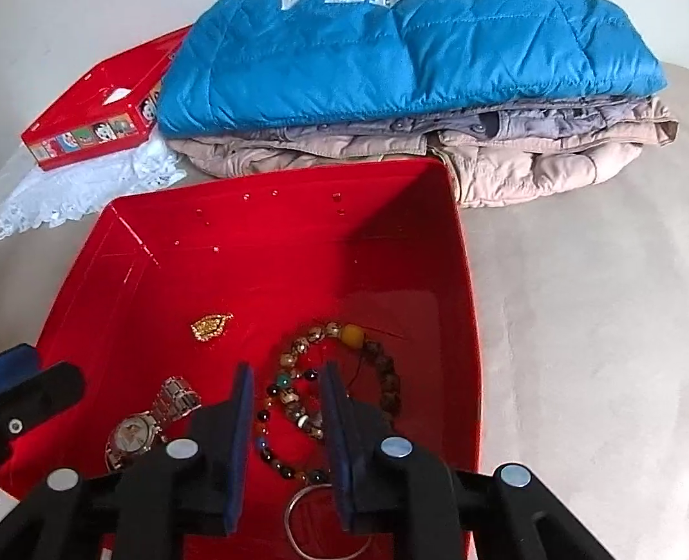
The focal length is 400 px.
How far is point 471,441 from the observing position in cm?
13.8

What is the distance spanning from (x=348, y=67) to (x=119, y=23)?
1.656 ft

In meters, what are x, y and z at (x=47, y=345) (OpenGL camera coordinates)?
(-0.189, -0.045, -0.200)

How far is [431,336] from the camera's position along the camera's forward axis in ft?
0.77

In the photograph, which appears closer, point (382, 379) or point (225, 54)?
point (382, 379)

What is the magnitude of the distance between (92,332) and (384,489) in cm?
25.8

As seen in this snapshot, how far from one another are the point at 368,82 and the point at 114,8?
52.4 centimetres

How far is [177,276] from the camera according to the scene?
298 mm

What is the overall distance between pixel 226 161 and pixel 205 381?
0.21 metres

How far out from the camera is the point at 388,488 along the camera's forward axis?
72mm

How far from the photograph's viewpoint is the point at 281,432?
0.703ft

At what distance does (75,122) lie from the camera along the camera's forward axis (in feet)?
1.25

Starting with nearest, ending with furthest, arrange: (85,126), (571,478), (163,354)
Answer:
(571,478)
(163,354)
(85,126)

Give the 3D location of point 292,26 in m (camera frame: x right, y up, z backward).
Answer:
(-0.039, 0.228, -0.302)

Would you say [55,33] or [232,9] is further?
[55,33]

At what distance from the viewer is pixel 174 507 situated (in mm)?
59

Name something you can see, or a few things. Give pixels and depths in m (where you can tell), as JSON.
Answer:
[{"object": "silver watch", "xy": [143, 428], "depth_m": 0.208}, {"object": "brown bead bracelet", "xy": [349, 336]}, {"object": "gold trinket", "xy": [211, 327], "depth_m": 0.259}, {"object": "red tray", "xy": [462, 283], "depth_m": 0.183}, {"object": "multicoloured bead bracelet", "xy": [292, 410]}, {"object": "folded blue jacket", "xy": [406, 46], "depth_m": 0.272}]

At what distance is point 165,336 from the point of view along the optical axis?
10.45 inches
